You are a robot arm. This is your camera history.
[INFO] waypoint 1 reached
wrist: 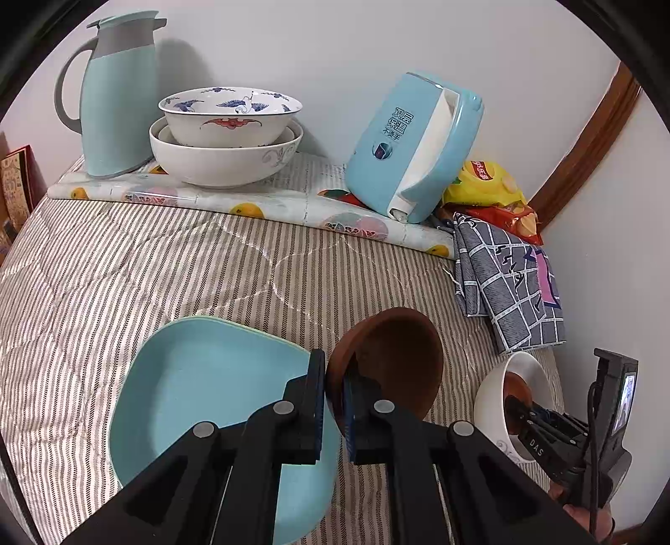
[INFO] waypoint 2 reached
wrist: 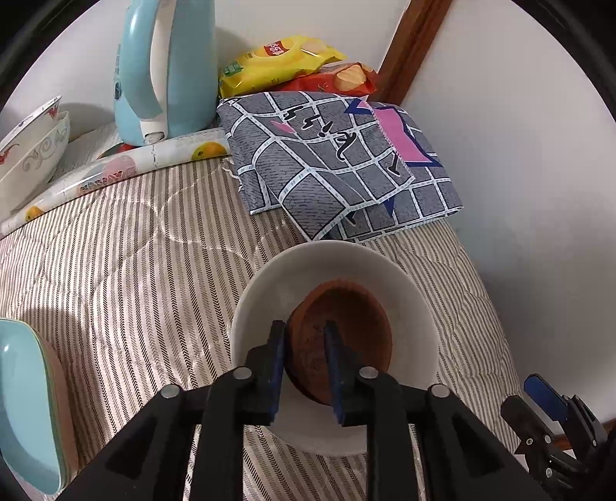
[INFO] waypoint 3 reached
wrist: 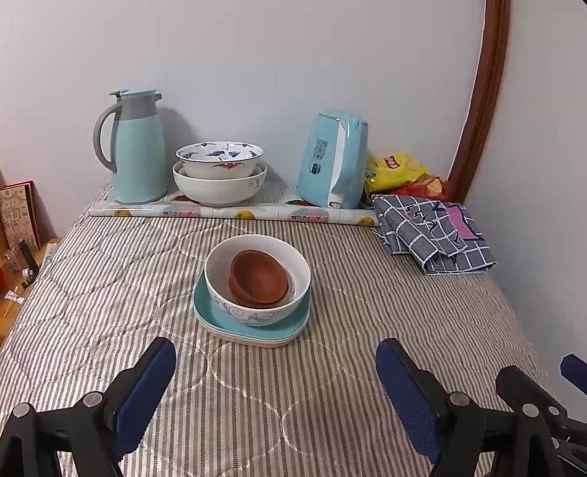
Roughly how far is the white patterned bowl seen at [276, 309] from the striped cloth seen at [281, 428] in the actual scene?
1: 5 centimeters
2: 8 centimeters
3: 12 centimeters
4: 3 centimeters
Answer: 3: 12 centimeters
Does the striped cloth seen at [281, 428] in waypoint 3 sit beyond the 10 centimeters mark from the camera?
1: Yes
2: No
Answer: 1: Yes
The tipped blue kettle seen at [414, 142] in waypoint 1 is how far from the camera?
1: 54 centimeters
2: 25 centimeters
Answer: 2: 25 centimeters
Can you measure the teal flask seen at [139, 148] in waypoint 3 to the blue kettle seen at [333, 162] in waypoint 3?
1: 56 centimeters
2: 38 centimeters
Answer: 2: 38 centimeters
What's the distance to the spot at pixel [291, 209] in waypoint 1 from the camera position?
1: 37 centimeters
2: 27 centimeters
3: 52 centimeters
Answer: 2: 27 centimeters
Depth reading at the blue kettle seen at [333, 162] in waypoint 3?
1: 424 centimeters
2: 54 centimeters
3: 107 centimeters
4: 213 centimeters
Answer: 2: 54 centimeters
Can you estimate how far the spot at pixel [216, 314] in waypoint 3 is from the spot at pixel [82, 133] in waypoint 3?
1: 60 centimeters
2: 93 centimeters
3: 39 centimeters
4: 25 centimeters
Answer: 1: 60 centimeters
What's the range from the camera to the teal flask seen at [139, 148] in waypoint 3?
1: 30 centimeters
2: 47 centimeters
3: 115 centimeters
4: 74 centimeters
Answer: 2: 47 centimeters
